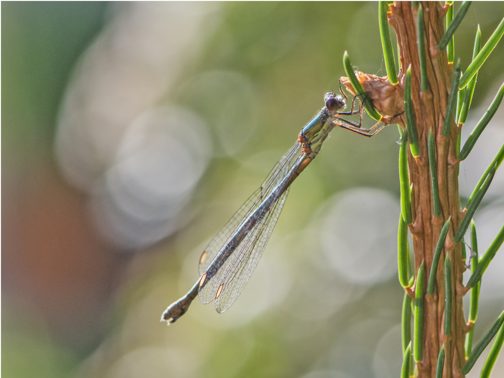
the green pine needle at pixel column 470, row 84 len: 14 millimetres
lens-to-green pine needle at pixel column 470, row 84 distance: 74 millimetres
